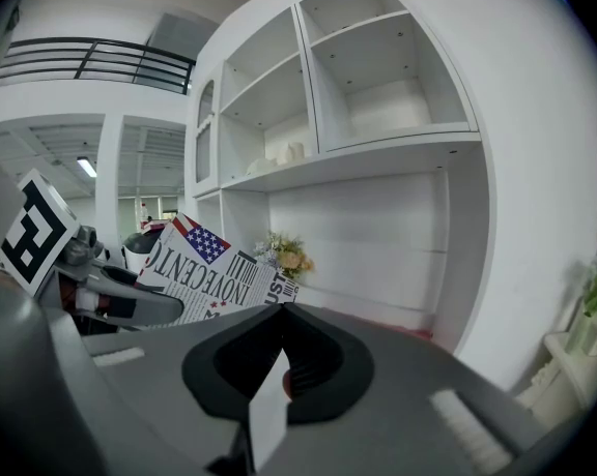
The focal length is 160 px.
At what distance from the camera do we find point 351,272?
55.4 cm

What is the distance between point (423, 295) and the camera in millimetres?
425

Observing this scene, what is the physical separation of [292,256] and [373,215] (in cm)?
32.7

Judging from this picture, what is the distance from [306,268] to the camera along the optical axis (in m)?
0.621

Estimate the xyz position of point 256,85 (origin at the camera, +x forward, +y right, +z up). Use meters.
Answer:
(0.369, -0.129, 0.497)

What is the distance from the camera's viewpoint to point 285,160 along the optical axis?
0.418 metres

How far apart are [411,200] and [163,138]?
2999 mm

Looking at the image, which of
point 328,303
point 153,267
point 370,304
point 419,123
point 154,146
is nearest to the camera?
point 153,267

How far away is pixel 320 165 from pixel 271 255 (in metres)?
0.339

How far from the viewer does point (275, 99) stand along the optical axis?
45.3 cm

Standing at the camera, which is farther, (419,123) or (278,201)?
(278,201)

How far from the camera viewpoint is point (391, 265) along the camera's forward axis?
47.6 centimetres

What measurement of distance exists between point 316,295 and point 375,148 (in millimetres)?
580

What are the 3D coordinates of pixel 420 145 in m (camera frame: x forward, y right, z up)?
(0.203, 0.207, 0.152)

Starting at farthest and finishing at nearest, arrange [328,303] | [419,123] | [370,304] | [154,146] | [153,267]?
[154,146] → [328,303] → [370,304] → [419,123] → [153,267]

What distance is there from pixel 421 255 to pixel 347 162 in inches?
13.99

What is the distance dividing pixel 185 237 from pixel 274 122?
2.270ft

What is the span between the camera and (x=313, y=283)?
2.140 feet

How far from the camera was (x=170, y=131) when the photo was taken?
1493 millimetres

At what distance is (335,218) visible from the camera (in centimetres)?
55.9

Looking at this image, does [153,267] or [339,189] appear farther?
[339,189]

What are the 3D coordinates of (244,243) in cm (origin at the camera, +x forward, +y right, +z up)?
(62.3, -22.4, -2.5)

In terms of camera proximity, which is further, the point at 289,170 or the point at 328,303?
the point at 328,303
